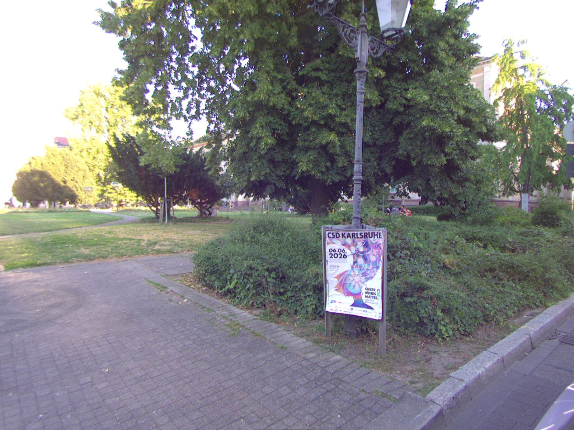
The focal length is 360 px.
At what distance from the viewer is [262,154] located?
11.5 metres

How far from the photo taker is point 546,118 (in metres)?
31.4

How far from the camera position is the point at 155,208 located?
2247 centimetres

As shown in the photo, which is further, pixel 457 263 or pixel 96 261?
pixel 96 261

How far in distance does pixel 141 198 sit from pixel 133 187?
750 mm

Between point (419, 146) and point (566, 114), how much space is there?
3061 cm

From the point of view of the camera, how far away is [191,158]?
2103cm

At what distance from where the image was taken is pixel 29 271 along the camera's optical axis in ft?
23.9

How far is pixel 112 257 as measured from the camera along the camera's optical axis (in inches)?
343

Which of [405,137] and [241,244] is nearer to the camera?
[241,244]

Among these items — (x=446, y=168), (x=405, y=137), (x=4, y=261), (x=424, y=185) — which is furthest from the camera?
(x=446, y=168)

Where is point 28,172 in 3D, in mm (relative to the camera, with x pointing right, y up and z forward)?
(-54093, 8641, 75242)

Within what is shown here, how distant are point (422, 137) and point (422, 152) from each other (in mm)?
453

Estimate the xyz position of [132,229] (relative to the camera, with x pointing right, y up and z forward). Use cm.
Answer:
(-619, -58, 1437)

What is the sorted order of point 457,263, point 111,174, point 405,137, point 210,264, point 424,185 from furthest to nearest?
point 111,174, point 424,185, point 405,137, point 457,263, point 210,264

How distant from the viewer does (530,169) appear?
33.6 meters

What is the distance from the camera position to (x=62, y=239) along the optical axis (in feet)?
37.4

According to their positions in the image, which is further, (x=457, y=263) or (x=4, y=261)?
(x=4, y=261)

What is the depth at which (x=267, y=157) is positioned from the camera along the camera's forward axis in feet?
38.9

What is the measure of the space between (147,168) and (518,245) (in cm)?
1812

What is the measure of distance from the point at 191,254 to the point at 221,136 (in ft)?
29.5

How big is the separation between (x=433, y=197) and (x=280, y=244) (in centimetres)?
709

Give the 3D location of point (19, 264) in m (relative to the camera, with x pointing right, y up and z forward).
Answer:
(-5.73, -1.02, 7.72)
